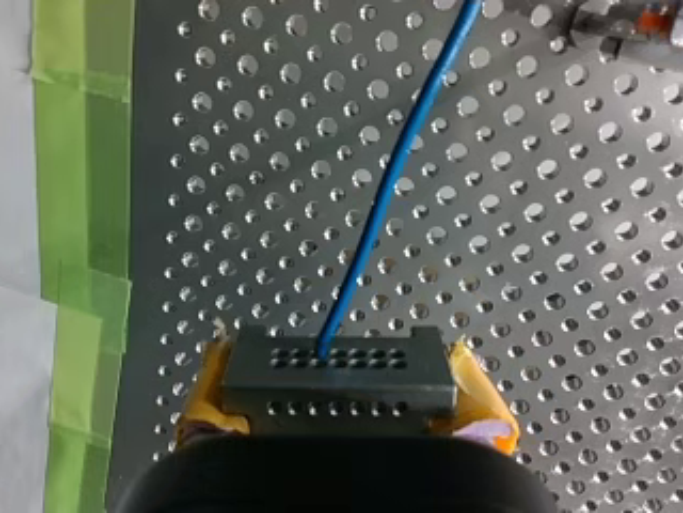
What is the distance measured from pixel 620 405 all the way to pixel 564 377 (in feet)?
0.101

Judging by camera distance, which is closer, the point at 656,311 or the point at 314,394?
the point at 314,394

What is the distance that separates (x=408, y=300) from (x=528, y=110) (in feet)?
0.341

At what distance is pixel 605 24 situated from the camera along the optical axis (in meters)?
0.246

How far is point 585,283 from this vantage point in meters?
0.306

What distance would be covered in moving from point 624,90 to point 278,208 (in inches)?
6.30

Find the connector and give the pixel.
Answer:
(340, 372)

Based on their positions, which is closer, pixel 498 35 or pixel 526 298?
pixel 498 35

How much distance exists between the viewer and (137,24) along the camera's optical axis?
0.964 ft

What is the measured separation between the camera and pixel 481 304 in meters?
0.316

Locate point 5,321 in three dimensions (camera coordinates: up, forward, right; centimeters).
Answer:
(-3.7, 36.5, -19.3)

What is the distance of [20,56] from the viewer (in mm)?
309

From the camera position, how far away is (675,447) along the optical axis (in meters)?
0.325

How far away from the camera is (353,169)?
0.301 metres

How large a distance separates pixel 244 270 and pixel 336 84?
0.340 ft

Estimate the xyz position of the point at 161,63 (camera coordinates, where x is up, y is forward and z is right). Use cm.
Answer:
(8.9, 29.8, -8.3)

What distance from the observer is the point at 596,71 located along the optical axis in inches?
10.65
